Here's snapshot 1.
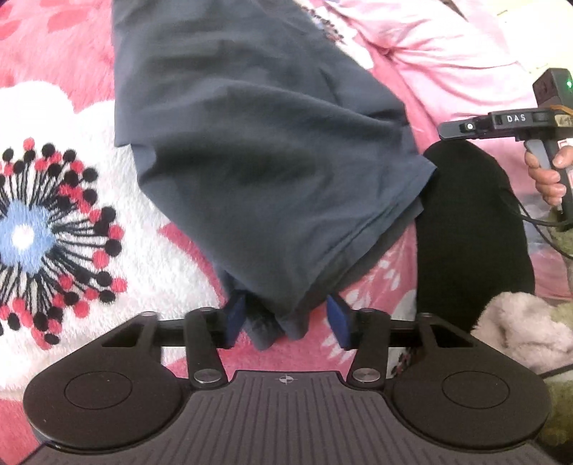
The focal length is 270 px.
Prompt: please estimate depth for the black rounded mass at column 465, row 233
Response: 255 mm

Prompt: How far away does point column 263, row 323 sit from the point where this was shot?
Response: 166 mm

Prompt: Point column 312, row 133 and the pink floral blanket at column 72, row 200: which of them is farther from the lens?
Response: Point column 312, row 133

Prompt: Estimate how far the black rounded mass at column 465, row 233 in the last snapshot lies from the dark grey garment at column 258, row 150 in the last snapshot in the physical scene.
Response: 245 mm

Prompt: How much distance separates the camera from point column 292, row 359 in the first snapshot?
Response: 183 mm

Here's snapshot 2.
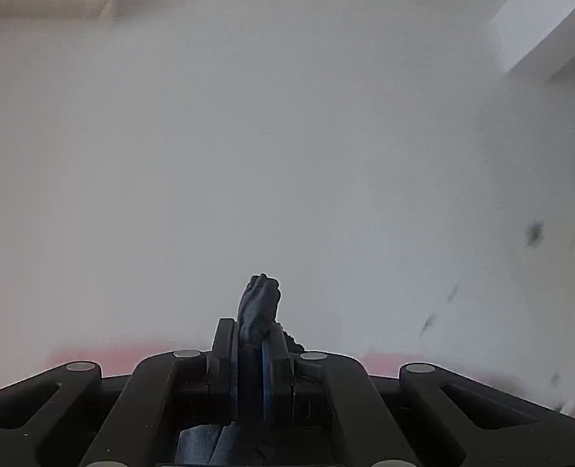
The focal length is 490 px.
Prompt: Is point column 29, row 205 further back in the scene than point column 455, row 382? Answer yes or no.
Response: Yes

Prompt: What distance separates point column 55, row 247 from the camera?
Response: 1322 mm

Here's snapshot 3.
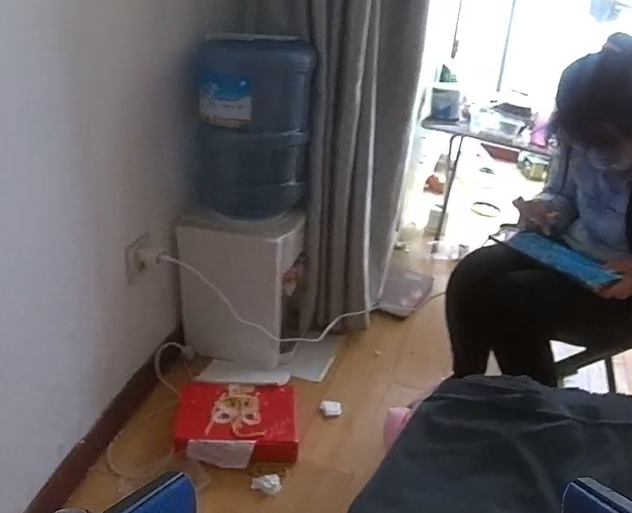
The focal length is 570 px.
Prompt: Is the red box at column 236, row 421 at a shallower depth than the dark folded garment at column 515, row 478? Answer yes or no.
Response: No

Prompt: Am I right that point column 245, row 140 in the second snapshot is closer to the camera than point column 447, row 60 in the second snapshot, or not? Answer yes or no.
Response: Yes

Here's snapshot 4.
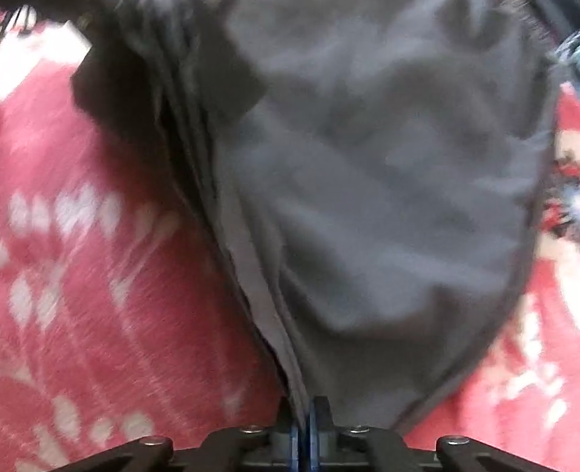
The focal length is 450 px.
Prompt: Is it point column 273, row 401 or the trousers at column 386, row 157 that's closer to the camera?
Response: Point column 273, row 401

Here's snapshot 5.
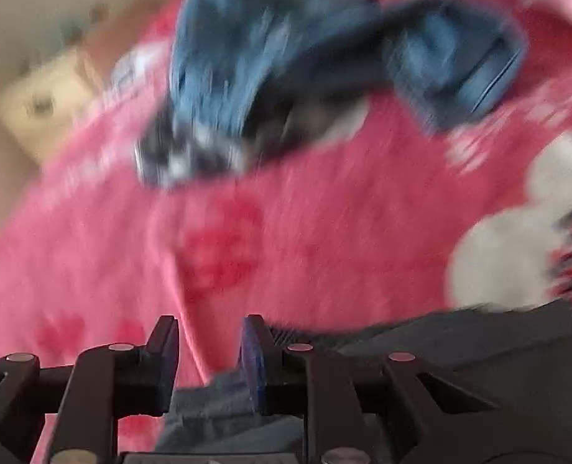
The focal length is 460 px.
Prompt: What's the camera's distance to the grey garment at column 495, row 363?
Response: 201 mm

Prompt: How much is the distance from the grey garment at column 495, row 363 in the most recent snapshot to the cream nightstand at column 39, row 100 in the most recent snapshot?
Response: 1329 mm

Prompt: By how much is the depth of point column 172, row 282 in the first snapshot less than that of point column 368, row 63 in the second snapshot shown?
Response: 1527 mm

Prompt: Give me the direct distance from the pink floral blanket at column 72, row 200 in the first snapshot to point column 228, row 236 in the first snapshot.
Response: 104 mm

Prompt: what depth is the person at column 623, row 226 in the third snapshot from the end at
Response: 931 mm

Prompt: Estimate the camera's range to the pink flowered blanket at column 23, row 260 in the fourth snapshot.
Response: 180 mm

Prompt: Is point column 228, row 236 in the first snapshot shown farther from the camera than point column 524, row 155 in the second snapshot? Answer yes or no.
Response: No

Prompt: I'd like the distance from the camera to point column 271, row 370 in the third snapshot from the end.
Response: 1306 mm

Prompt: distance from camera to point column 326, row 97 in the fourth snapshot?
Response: 254 mm

